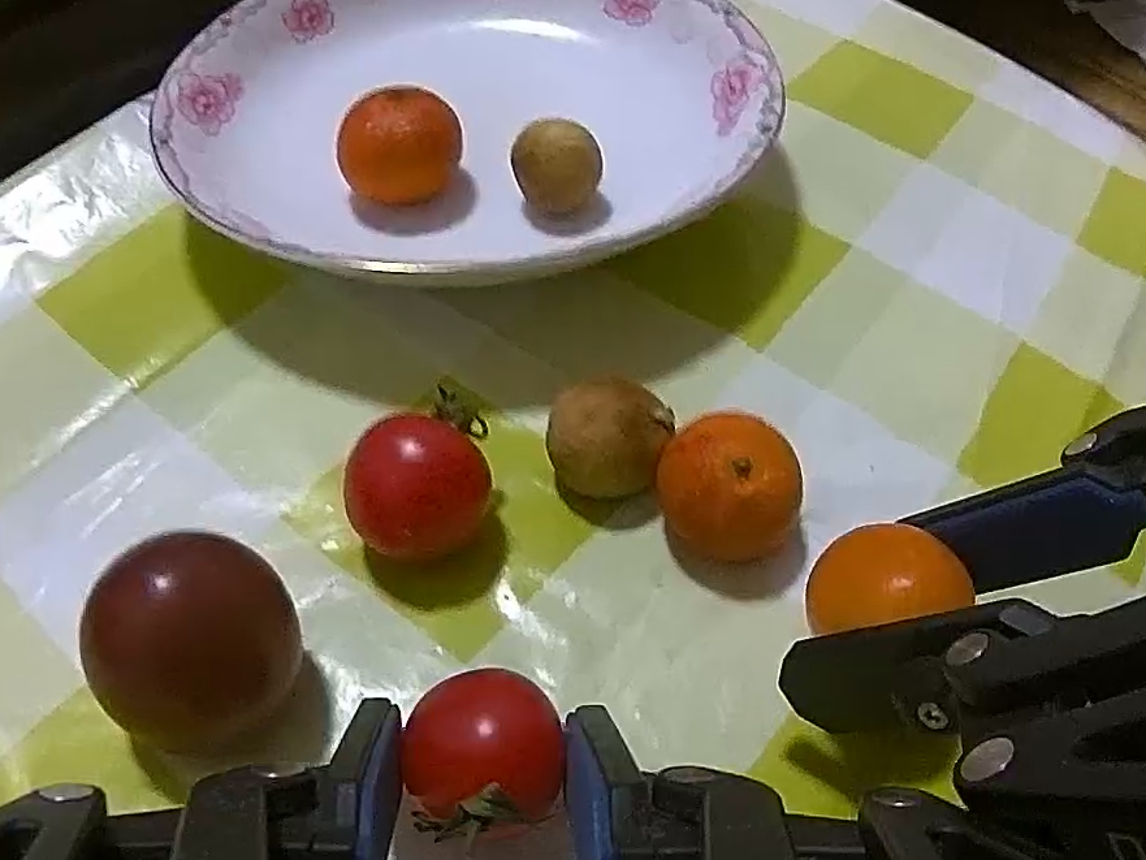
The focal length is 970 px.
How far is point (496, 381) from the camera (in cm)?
23.9
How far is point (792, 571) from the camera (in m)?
0.203
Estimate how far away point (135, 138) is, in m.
0.291
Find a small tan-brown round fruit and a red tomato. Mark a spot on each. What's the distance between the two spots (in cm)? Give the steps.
Small tan-brown round fruit: at (609, 433), depth ≈ 20.3 cm
Red tomato: at (414, 474), depth ≈ 19.3 cm
Gap across the image ≈ 4.1 cm
Depth gap = 20.3 − 19.3 = 1.0 cm
Straight-line distance = √(gap across the image² + depth gap²) = √(4.1² + 1.0²) = 4.2 cm
